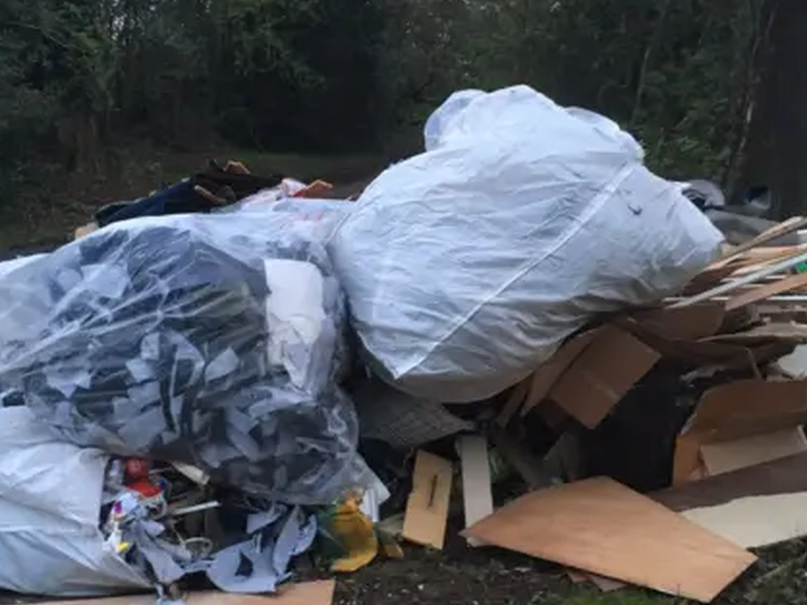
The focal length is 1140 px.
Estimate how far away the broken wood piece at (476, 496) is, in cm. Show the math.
Opposite edges: (470, 434), (482, 545)
Physical size ≈ 35.9 cm
Size in the image = √((482 - 470)² + (545 - 434)²) = 112 px
Distance from the camera = focal length × physical size / size in the image = 1140 × 35.9 / 112 = 365.4 cm
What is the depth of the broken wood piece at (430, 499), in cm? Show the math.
Opposite edges: (436, 454), (420, 545)
Physical size ≈ 29.0 cm
Size in the image = √((436 - 420)² + (545 - 454)²) = 92 px
Distance from the camera = focal length × physical size / size in the image = 1140 × 29.0 / 92 = 359.3 cm
